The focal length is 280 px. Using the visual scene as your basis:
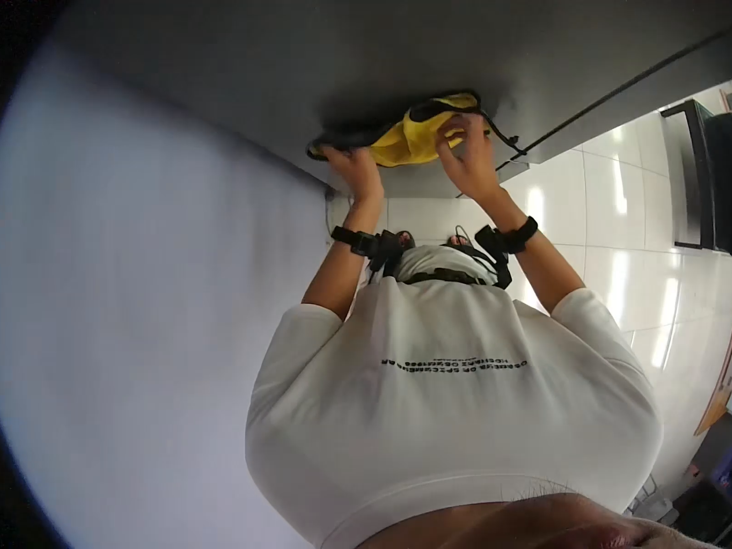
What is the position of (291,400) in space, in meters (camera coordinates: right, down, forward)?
(-0.075, 0.119, 0.245)

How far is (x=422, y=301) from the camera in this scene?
392 mm

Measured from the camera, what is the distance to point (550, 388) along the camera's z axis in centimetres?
19.4

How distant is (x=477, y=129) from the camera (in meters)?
0.304

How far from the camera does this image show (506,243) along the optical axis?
0.380m

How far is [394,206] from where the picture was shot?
4.943 feet

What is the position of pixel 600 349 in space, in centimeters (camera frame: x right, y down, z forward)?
(26.1, 8.7, 22.7)

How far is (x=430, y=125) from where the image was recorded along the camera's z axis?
0.347 metres

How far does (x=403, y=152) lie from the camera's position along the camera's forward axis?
41.7cm

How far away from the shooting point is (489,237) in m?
0.405

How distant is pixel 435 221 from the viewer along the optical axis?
1.595 metres

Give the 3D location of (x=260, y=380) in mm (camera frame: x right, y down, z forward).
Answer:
(-123, 119, 289)
